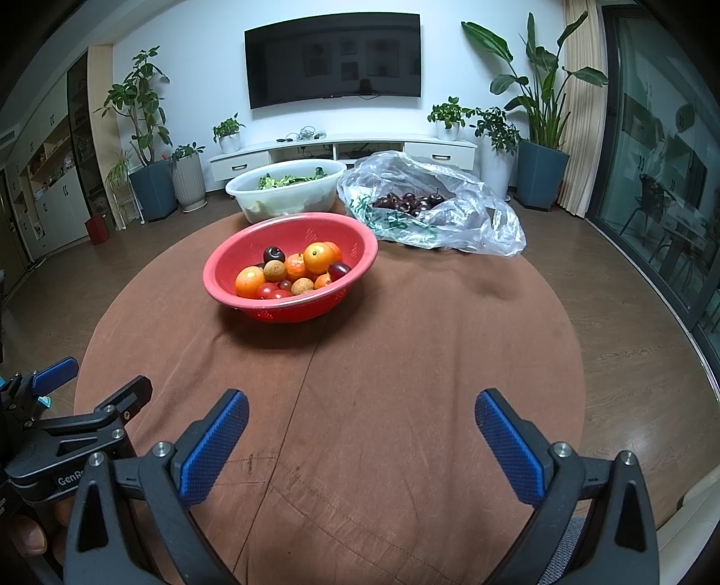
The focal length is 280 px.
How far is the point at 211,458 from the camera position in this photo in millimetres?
68

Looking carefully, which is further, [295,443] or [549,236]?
[549,236]

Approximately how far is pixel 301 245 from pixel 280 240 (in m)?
0.03

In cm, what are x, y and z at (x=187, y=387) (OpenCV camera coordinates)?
(-16.5, 7.1, 21.9)

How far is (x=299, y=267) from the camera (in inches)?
12.05

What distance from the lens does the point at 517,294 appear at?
30.9 centimetres

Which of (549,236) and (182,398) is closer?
(182,398)

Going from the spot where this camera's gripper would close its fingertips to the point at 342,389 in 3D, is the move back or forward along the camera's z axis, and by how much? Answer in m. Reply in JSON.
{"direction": "forward", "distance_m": 0.092}

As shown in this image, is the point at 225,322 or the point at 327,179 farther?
the point at 327,179

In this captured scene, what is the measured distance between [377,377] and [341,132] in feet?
7.24

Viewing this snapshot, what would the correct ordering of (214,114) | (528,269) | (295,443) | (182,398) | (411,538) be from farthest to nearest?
(214,114), (528,269), (182,398), (295,443), (411,538)

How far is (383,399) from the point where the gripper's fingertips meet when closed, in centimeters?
9.2

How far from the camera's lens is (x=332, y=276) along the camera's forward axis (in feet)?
0.90

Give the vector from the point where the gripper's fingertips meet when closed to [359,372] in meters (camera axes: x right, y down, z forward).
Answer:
(-0.002, 0.015, 0.105)

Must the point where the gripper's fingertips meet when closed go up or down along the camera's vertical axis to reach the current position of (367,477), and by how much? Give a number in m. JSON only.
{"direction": "down", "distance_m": 0.077}

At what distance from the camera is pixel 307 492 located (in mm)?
157

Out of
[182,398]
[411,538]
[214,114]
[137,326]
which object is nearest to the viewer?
[411,538]

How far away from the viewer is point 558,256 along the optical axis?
128.0 cm

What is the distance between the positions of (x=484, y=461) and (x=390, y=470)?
7.1 cm

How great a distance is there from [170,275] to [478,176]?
87.00 inches

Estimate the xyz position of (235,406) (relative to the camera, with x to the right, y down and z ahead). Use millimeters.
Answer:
(-46, 35, 90)

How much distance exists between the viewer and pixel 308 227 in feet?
1.17

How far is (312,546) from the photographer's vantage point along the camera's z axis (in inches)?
5.03

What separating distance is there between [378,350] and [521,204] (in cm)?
223.5

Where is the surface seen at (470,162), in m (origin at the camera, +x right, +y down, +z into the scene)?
(0.781, -1.072, 1.655)

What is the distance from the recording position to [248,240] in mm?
330

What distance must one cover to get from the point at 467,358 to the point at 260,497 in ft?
0.69
